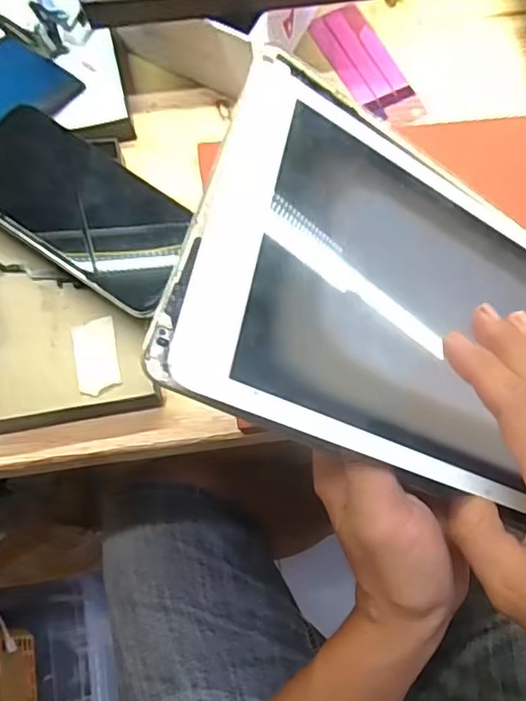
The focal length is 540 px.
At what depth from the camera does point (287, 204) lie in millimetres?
250

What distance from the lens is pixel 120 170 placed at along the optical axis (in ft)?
1.261

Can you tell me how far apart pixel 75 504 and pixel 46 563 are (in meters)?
0.083

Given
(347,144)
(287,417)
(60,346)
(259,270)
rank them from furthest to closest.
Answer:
(60,346), (347,144), (259,270), (287,417)

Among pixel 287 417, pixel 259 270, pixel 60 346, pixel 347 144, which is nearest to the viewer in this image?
pixel 287 417

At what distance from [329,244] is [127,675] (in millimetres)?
384

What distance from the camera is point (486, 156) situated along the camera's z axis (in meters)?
0.399

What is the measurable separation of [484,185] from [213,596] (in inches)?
14.90

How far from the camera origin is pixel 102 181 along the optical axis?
0.383 meters

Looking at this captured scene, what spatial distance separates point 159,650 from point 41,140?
35.7 cm

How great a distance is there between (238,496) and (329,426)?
12.53 inches

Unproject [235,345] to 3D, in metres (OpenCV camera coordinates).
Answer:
(-0.008, 0.002, 0.207)

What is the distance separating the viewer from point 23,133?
1.300 ft

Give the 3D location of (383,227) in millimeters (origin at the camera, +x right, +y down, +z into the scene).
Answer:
(59, -52, 270)

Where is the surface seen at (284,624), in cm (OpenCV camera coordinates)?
(1.7, 24.3, 44.1)

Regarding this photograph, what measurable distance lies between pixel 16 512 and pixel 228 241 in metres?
0.647

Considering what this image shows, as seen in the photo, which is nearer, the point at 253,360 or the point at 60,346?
the point at 253,360

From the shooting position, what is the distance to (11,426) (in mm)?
347

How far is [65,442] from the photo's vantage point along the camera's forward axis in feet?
1.126

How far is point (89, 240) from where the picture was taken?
14.43 inches

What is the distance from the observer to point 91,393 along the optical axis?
35.0 cm

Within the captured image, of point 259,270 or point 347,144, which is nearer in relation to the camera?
point 259,270
